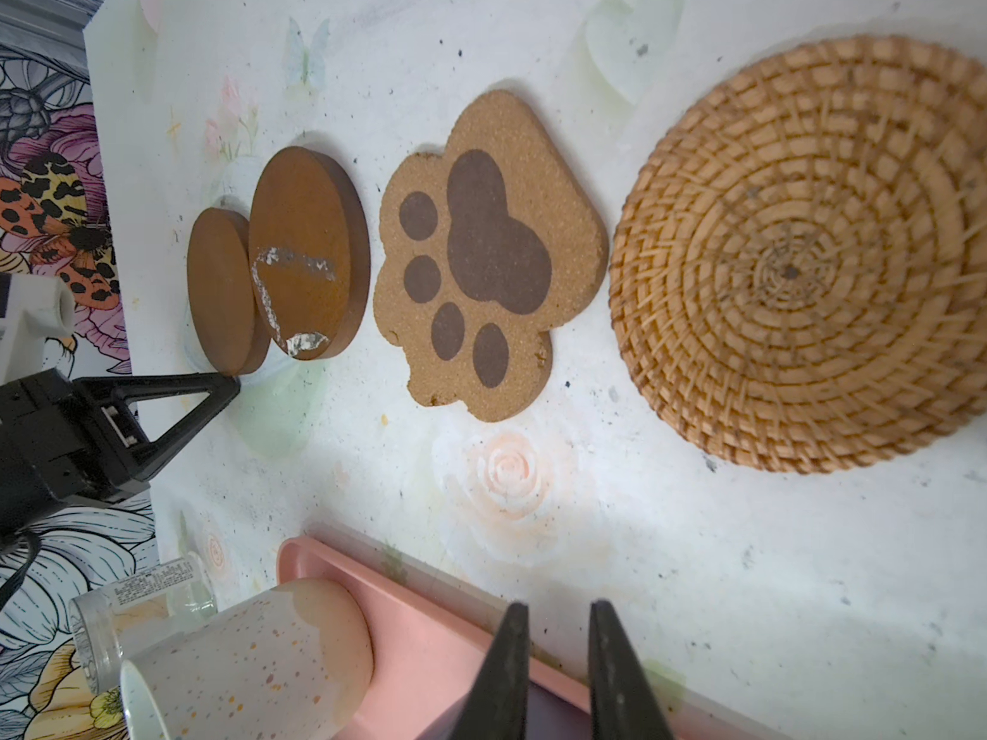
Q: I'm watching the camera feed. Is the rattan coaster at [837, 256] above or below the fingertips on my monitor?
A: Above.
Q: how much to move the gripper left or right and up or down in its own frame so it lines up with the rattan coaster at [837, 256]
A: Right by 2.9 in / up by 2.6 in.
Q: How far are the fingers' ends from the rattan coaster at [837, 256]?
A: Roughly 4.4 in.
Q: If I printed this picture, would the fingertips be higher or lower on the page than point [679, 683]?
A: Higher.
